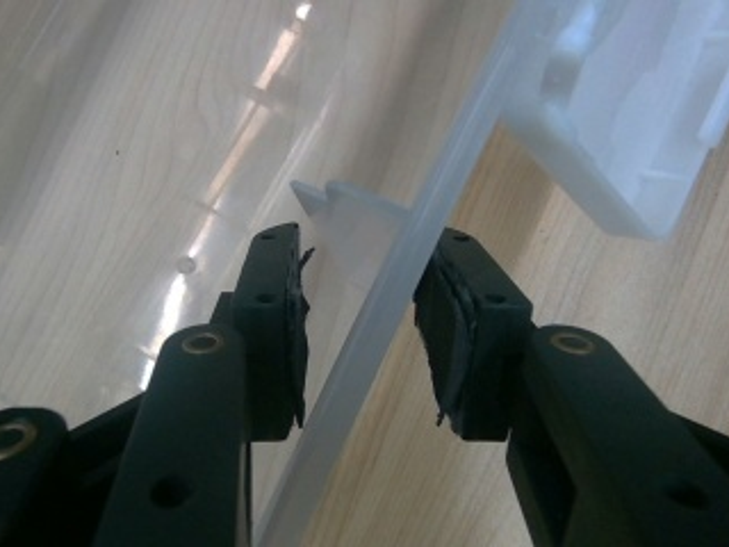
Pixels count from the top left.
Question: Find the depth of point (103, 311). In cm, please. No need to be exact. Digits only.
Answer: 17

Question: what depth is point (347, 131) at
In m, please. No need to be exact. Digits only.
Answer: 0.17

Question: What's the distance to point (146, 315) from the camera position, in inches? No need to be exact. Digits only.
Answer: 7

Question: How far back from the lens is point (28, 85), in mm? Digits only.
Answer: 183

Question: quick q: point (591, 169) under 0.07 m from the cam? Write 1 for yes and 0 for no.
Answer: 0

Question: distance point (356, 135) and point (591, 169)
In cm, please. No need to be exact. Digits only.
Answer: 10

